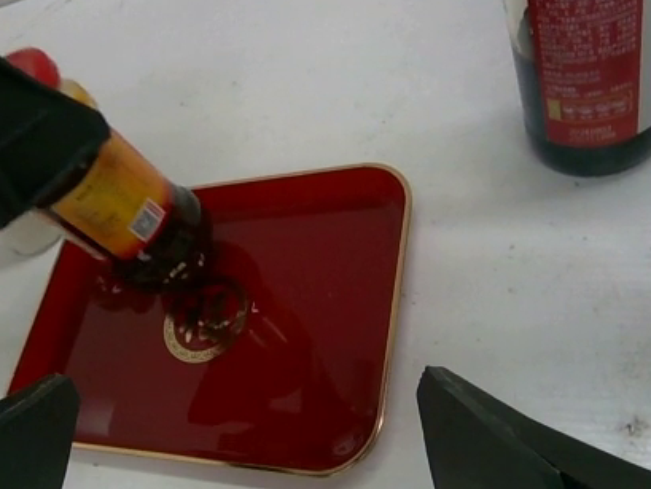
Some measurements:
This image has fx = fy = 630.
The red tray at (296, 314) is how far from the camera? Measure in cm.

33.1 cm.

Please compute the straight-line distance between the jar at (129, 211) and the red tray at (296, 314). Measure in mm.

101 mm.

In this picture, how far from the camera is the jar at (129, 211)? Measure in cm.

29.6 cm.

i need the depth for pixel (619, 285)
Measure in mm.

281 mm.

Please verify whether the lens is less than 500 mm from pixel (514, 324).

Yes.

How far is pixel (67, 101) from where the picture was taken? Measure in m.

0.256 m.

